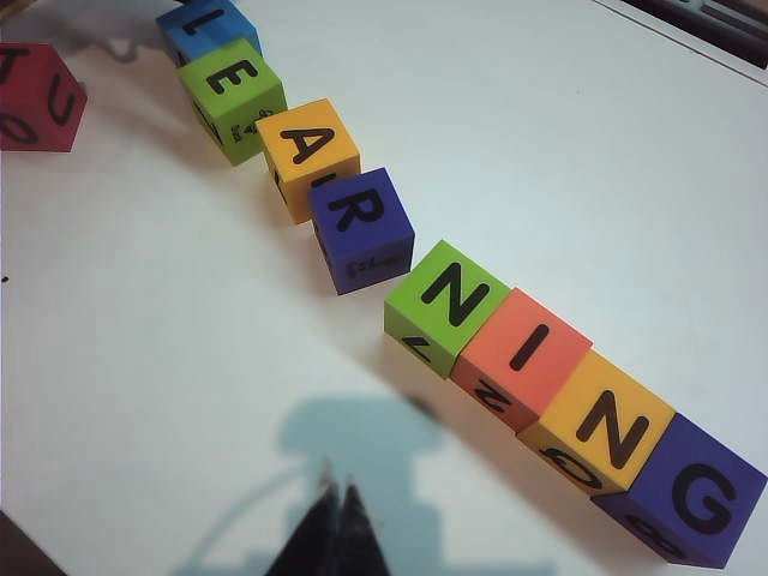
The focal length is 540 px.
Q: how far left right up down to get on the red cube at [41, 95]
Roughly is fine. Don't use digits.
A: twenty-three centimetres to the left and zero centimetres up
Q: How far forward, along the gripper's axis, is the yellow block at [604, 423] from the tips of the jaws? Roughly is fine. Don't use digits.
A: fourteen centimetres
Q: L/R offset to the yellow block at [604, 423] from the tips? Roughly is fine. Don't use digits.
A: eleven centimetres to the right
Q: If the end effector travels 20 centimetres straight along where it's pointed, does it stop short of the red cube at [41, 95]? True or false?
A: true
Q: Are the gripper fingertips closer than 50 centimetres to the blue block at [364, 228]? True or false?
A: true
